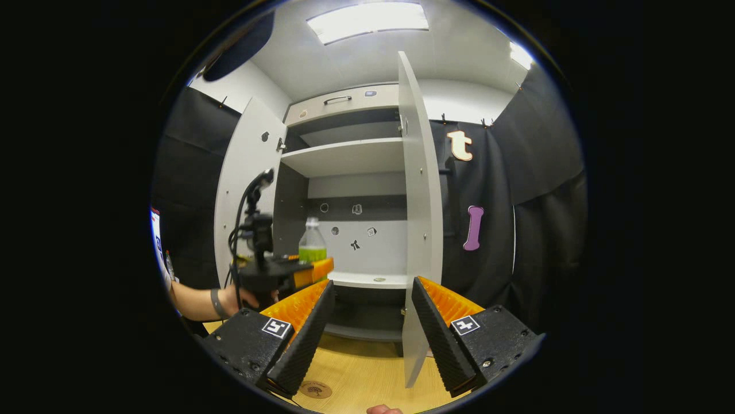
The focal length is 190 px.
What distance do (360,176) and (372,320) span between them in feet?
2.223

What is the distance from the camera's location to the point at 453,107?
1.184m

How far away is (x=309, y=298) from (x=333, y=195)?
730mm

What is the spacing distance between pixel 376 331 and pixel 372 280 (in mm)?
244

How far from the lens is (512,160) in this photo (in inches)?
34.38

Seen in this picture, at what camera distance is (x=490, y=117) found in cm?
110.4

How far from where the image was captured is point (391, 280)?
1.468ft

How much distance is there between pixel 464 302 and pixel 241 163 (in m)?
0.603

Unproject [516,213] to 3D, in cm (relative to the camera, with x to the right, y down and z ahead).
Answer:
(94.5, 1.7, 86.9)

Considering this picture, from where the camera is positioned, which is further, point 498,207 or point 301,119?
point 498,207

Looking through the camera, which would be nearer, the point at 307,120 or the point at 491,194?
the point at 307,120

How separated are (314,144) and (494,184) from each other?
1.078 m

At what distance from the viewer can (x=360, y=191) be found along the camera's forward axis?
77.5cm

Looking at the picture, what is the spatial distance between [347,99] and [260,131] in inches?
13.13

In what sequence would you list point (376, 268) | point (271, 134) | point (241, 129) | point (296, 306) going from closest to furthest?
point (296, 306)
point (241, 129)
point (271, 134)
point (376, 268)

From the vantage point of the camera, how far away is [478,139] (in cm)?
100.9

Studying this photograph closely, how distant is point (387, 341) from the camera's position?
42.4 cm

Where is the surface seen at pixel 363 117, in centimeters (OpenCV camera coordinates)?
(-1.7, -36.8, 54.7)

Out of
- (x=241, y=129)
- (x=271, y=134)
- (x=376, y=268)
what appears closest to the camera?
(x=241, y=129)

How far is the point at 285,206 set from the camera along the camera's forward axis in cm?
68.0

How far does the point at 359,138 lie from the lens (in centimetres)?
70.7

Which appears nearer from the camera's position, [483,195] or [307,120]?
[307,120]

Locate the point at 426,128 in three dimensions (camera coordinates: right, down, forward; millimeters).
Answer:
(74, -120, 201)
